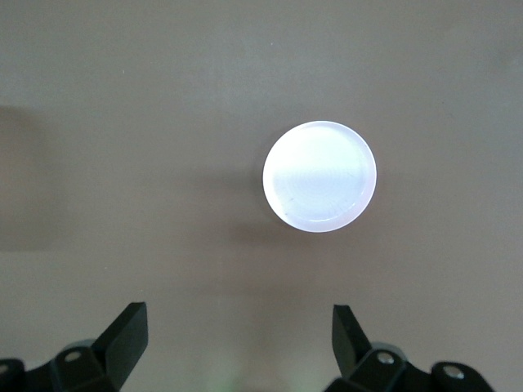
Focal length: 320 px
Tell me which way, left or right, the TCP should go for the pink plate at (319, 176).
right
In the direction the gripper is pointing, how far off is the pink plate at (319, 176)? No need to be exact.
37 cm
